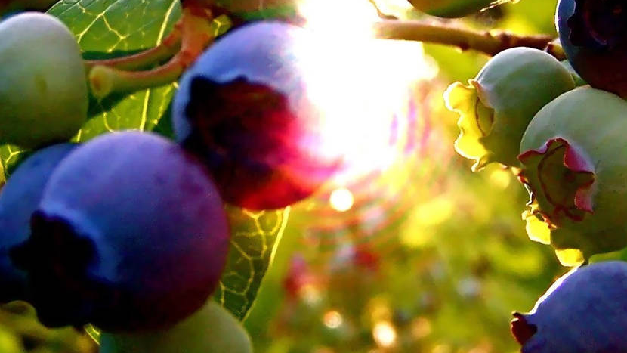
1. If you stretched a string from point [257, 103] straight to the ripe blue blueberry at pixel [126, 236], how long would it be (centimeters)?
1.2 cm
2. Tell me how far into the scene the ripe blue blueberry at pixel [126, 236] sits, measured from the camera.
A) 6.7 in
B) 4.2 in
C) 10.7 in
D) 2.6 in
B
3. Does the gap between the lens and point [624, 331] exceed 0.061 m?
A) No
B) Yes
B
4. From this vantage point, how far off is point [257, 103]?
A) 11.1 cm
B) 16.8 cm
A
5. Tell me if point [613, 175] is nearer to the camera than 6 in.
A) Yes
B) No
A
